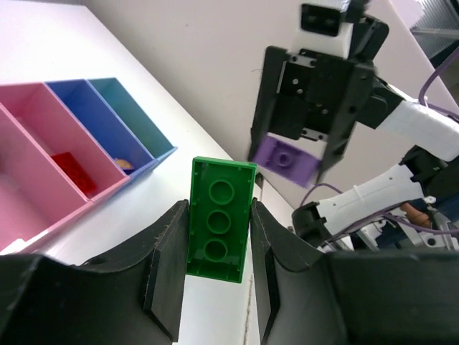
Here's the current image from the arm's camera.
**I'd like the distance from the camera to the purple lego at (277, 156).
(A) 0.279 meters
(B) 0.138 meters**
A

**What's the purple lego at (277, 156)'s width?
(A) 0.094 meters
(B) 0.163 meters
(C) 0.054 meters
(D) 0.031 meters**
D

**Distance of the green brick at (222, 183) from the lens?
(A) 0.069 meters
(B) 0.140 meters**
B

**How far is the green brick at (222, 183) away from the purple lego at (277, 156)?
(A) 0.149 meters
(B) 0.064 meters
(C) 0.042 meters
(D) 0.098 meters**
A

